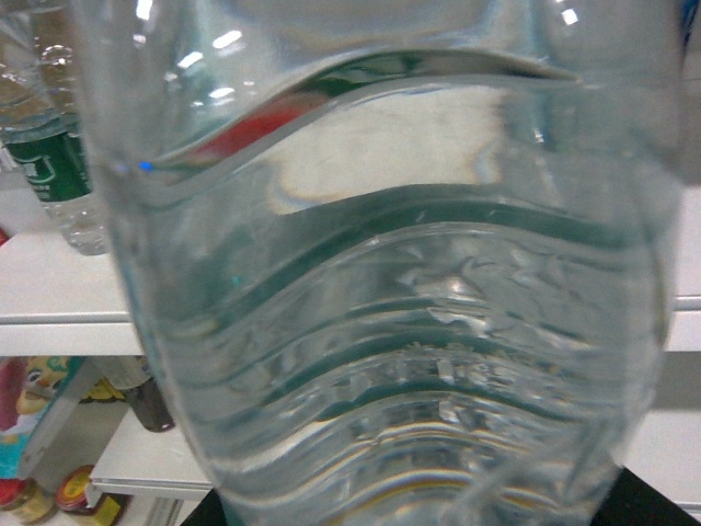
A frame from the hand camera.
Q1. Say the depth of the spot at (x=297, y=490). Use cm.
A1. Maybe 8.3 cm.

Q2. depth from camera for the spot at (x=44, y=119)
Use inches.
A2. Looks like 13.7 in.

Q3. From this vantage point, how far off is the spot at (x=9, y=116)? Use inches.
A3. The depth is 13.6 in.

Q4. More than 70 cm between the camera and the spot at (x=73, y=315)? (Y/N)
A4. N

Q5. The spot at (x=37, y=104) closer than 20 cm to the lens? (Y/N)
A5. N

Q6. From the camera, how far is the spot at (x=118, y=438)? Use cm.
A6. The depth is 61.7 cm.

